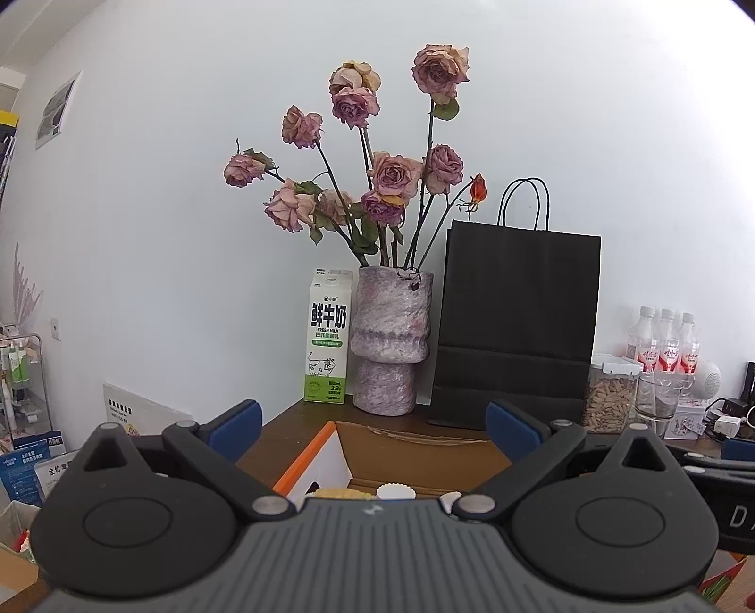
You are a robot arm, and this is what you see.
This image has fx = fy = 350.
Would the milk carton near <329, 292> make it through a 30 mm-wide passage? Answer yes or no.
No
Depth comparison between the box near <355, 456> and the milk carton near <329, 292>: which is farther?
milk carton
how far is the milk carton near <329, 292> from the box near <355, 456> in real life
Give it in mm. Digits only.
319
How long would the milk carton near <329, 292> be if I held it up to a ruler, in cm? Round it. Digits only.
23
